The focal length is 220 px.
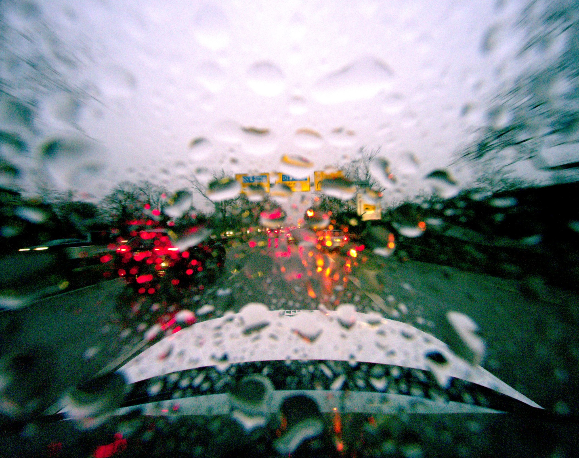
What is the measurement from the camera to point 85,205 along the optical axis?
3774cm

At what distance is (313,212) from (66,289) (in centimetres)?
1812

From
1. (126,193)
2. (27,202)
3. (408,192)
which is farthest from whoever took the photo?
(126,193)

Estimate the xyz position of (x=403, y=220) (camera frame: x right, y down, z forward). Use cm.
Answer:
(1050, -65, 2067)

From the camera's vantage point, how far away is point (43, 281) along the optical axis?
259 inches

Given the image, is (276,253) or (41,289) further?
(276,253)

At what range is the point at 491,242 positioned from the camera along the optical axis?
10334mm

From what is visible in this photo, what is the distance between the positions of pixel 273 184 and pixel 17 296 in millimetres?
18042

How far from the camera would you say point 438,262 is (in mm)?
9552

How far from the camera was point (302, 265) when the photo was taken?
848 inches

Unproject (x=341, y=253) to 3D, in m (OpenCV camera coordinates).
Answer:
(3.16, 1.67, 14.31)

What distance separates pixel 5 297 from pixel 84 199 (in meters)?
41.4

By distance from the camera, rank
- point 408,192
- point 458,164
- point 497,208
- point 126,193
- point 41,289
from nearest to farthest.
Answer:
point 41,289 → point 458,164 → point 497,208 → point 408,192 → point 126,193

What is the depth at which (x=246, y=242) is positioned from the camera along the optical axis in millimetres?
21677

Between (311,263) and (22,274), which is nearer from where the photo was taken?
(22,274)

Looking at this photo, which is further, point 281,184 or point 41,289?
point 281,184

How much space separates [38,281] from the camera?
6679 mm

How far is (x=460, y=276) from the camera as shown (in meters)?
6.81

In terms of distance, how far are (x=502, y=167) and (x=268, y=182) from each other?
17.4m

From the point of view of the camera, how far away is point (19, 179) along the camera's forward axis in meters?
8.08

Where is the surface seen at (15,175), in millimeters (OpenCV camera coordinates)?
(-10286, -1897, 8016)

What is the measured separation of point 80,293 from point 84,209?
136ft

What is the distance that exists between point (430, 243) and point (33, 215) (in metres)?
46.7
